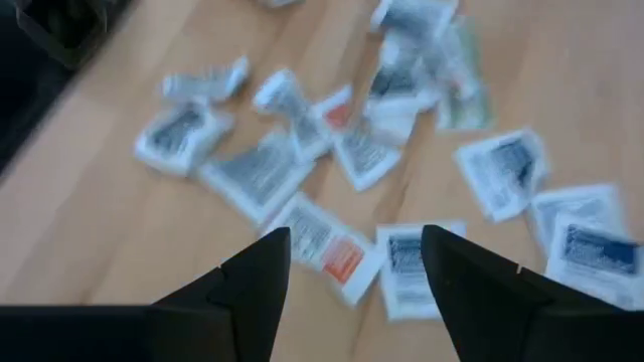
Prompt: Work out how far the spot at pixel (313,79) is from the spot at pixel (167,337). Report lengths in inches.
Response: About 7.7 inches.

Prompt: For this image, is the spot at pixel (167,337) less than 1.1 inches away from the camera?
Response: Nope.

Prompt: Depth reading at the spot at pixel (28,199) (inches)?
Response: About 7.5 inches.

